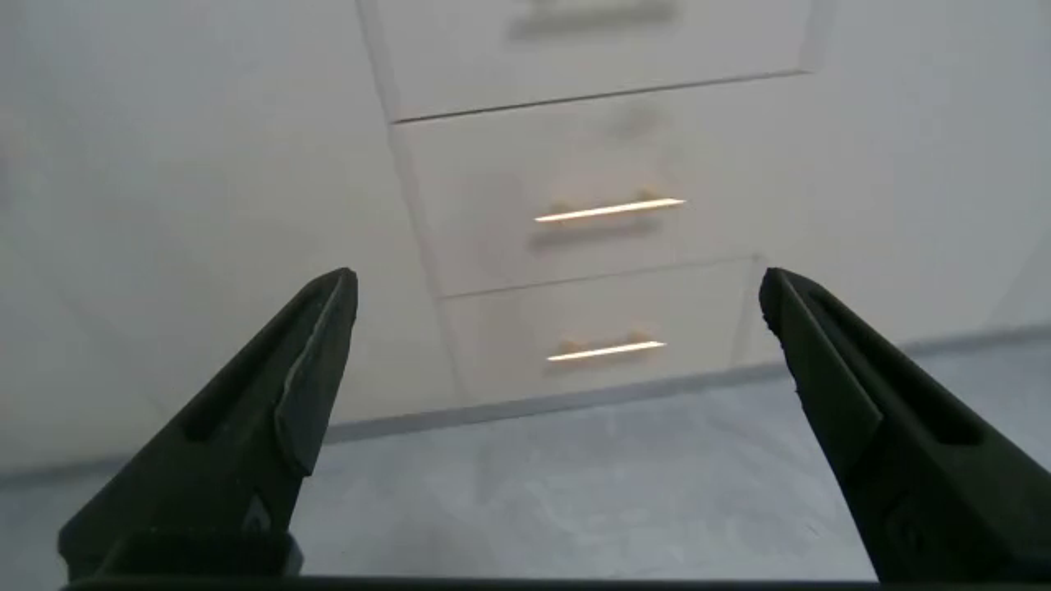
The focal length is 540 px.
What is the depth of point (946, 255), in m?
0.716
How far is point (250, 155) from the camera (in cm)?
49.8
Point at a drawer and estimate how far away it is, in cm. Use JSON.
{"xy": [674, 306], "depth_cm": 70.4}
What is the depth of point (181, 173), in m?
0.502
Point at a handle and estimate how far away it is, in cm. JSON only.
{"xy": [651, 202], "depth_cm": 58.5}
